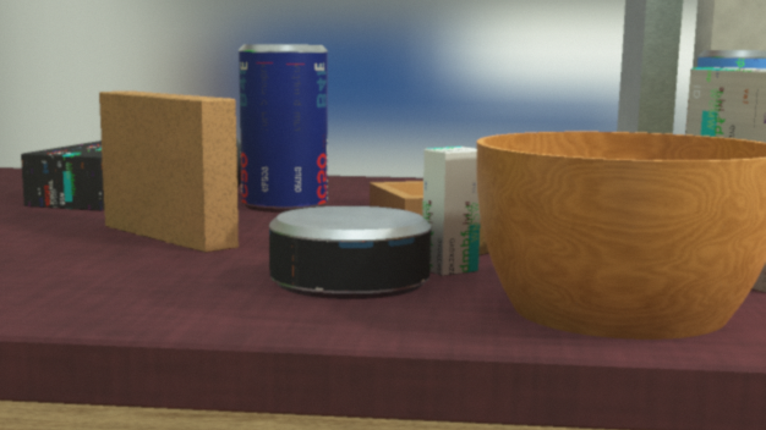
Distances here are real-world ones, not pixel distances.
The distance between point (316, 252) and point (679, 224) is 177 mm.
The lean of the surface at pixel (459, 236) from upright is 0°.
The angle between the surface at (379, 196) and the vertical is 1°.
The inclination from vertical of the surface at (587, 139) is 1°.
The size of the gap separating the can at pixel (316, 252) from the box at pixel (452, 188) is 8 mm.
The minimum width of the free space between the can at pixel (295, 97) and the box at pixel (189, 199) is 93 mm.
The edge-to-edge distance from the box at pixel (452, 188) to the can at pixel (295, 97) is 210 mm.
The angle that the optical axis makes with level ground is 9°.
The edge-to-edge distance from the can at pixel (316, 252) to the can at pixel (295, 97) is 189 mm.
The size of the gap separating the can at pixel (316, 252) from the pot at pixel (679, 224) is 34 mm.
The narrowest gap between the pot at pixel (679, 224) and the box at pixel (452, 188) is 34 mm.
